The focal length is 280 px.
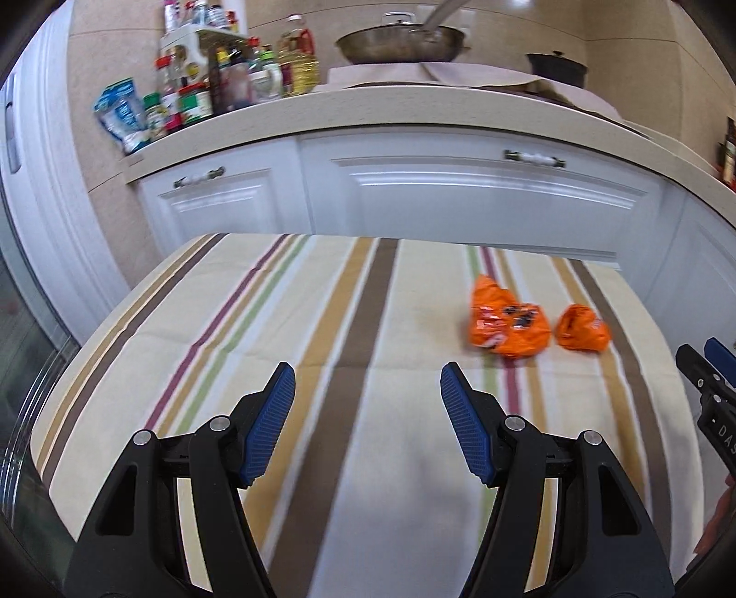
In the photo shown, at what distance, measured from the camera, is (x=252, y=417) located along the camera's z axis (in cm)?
7.8

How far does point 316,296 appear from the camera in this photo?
0.316m

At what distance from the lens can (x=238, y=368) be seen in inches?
9.54

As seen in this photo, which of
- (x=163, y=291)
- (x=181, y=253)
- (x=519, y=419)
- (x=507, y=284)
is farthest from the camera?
(x=181, y=253)

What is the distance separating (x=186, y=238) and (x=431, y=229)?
0.514 meters

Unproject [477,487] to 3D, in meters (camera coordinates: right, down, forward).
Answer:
(0.073, 0.128, 0.149)

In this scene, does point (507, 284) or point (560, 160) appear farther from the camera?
point (560, 160)

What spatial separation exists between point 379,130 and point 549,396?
41.3 cm

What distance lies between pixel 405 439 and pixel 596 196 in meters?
0.566

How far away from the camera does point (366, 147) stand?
407 millimetres

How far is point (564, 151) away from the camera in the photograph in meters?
0.358

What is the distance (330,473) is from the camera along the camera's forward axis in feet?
0.549

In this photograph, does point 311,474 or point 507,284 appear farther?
point 507,284

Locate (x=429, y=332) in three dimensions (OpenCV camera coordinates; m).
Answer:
(0.057, 0.033, 0.264)

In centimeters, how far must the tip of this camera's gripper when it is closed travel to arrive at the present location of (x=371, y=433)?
8.8

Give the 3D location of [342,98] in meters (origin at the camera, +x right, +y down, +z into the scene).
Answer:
(-0.040, -0.292, 0.341)

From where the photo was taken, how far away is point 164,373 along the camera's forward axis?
23.4cm

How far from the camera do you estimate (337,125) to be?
0.371 metres

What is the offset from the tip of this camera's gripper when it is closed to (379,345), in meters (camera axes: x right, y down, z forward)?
(0.009, 0.009, 0.125)

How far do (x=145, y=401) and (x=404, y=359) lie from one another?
0.869 ft

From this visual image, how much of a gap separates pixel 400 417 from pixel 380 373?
0.146 ft

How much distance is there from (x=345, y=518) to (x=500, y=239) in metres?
0.505

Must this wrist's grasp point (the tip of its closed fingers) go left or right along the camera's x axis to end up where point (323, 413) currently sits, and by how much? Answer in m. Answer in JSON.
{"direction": "left", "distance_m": 0.035}

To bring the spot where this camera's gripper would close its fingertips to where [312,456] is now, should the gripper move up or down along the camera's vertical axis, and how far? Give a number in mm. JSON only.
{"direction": "down", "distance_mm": 79}

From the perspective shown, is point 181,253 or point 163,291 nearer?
point 163,291

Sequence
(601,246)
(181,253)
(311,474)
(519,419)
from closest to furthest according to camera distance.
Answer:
(519,419) < (311,474) < (181,253) < (601,246)

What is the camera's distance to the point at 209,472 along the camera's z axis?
5.2 centimetres
